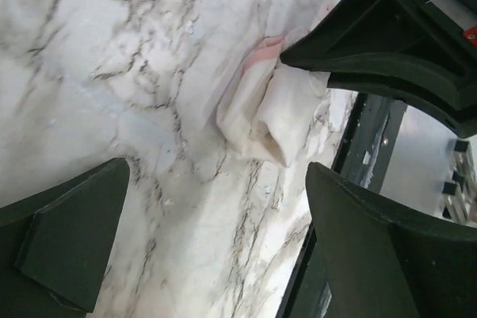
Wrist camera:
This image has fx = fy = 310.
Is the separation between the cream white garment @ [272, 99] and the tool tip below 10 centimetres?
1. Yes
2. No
1.
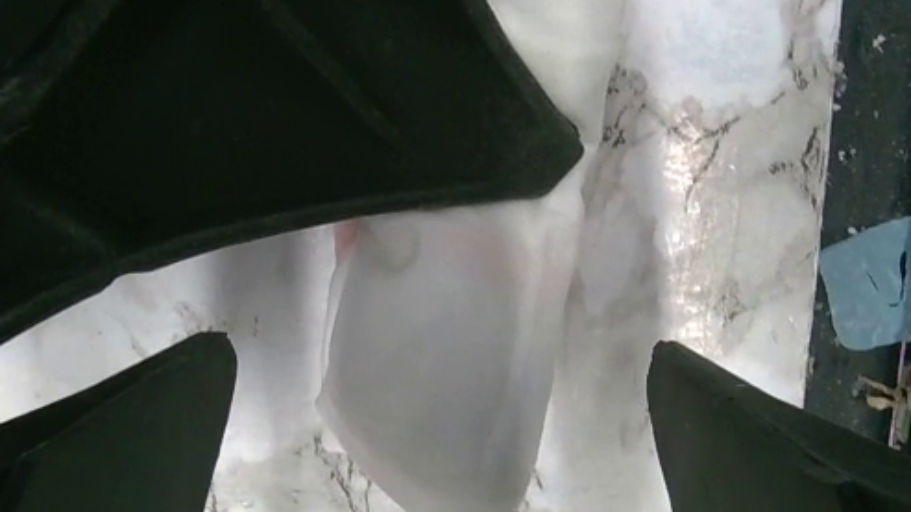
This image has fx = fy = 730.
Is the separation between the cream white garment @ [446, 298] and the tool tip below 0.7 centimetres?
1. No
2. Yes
1.
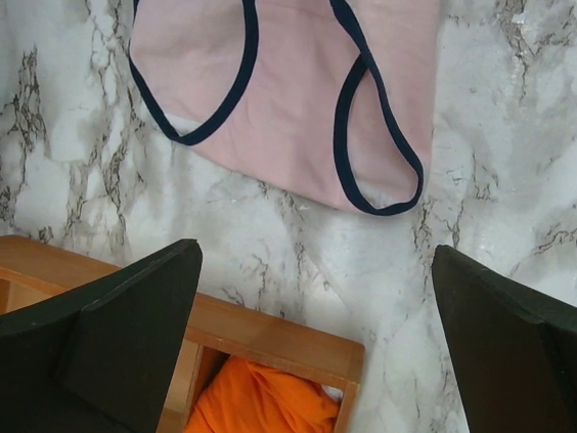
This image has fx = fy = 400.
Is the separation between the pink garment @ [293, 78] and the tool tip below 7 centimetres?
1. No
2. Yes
1.
